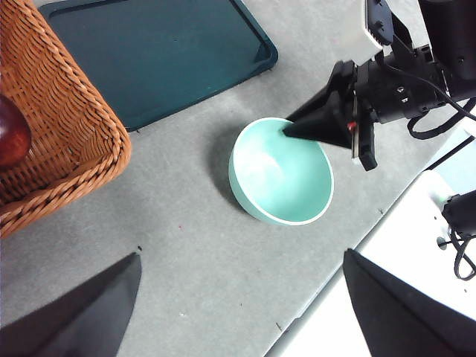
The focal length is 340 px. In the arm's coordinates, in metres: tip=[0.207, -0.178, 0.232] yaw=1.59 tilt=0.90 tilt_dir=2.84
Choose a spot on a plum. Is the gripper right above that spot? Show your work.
Plum: pixel (11, 130)
Where the gripper would land: (156, 318)
Error right in the image ≈ -0.130 m
Error up in the image ≈ 0.116 m
Image right, in the arm's axes = (cos(yaw), sin(yaw)) = (cos(1.59), sin(1.59)) = (-0.019, 1.000)
Image up, in the arm's axes = (-sin(yaw), cos(yaw)) = (-1.000, -0.019)
Move = error right · image right + error up · image up = -0.130 · (-0.019, 1.000) + 0.116 · (-1.000, -0.019) = (-0.114, -0.132) m
Target = tip + move = (0.207, -0.178) + (-0.114, -0.132) = (0.093, -0.310) m
Distance to move = √((-0.114)² + (-0.132)²) = 0.174 m
Lined up (within 0.02 m)? 0.174 ≥ 0.02, so no
